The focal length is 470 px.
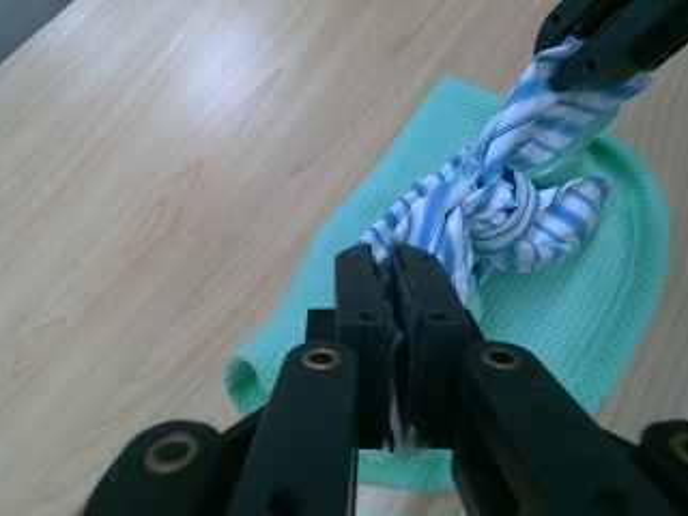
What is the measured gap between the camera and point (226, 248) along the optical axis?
0.212 m

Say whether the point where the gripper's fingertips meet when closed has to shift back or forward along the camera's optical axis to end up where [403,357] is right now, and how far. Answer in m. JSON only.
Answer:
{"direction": "back", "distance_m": 0.027}

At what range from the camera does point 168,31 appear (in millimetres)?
290

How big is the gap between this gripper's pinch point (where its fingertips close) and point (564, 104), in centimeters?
8.0

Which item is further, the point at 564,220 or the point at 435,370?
the point at 564,220

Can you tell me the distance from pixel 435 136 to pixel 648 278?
10.6 centimetres

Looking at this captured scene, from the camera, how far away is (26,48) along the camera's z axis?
305mm

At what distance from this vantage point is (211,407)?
0.180m

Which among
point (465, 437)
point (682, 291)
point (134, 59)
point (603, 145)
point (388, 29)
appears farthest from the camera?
point (134, 59)

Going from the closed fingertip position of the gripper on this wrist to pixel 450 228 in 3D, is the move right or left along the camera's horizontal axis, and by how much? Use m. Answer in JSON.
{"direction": "right", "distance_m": 0.020}

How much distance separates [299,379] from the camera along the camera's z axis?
2.64 inches

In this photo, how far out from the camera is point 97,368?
19.3cm

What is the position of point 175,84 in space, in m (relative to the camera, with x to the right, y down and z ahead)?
(-0.098, -0.101, 0.267)

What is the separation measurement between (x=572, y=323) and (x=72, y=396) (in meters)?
0.201

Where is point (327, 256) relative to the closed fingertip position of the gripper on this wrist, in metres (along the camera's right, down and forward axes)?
(-0.014, -0.007, 0.086)

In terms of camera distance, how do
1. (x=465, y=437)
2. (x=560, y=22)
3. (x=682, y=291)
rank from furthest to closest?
1. (x=682, y=291)
2. (x=560, y=22)
3. (x=465, y=437)

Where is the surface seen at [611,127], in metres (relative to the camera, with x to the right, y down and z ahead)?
(0.121, -0.059, 0.213)

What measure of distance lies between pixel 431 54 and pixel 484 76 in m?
0.032

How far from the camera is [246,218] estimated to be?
218 mm

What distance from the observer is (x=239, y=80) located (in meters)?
0.260

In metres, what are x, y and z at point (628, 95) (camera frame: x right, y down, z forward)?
(0.082, -0.047, 0.135)

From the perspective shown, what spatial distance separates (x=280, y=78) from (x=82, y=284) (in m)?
0.148

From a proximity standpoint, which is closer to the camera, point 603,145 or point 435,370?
point 435,370

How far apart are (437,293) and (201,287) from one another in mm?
145

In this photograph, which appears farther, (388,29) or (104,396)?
(388,29)

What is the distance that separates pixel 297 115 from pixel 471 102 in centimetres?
8.7

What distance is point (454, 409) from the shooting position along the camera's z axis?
0.254 feet
